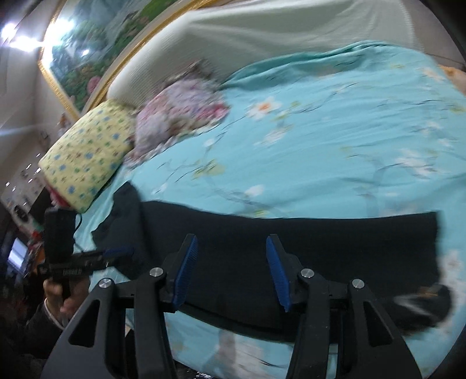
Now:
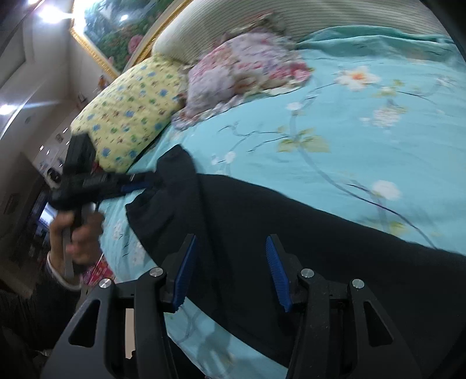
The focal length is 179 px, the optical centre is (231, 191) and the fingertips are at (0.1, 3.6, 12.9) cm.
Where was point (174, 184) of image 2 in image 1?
[124, 212]
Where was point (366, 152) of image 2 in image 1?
[249, 168]
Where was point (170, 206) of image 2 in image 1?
[123, 226]
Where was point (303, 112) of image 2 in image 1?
[214, 146]
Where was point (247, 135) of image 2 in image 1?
[176, 169]
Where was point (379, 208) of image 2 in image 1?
[246, 204]
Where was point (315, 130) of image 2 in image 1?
[219, 159]
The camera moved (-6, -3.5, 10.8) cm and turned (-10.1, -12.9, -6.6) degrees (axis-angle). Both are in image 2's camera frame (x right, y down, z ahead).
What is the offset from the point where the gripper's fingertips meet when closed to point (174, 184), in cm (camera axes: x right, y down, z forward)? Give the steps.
Same point in image 1: (124, 212)
Lens distortion: too large to triangulate
Depth ~ 30.4 cm
Right of the camera ~ -10.1 cm
Down from the camera ~ -1.3 cm
From the fingertips = (right, down, depth) - fingertips = (-10.1, -1.3, 30.4) - (0.1, 3.6, 12.9) = (-10.2, -4.9, 17.5) cm
Between the fingers? no
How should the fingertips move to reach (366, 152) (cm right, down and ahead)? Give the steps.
Same point in image 1: (249, 168)
Lens distortion: too large to triangulate
Depth ~ 16.6 cm
Right of the camera ~ 16.2 cm
Down from the camera ~ -4.7 cm
From the fingertips = (right, down, depth) - fingertips = (16.2, -4.7, 16.6) - (0.1, 3.6, 12.9) = (16.1, -8.3, 3.7) cm
Between the fingers? no
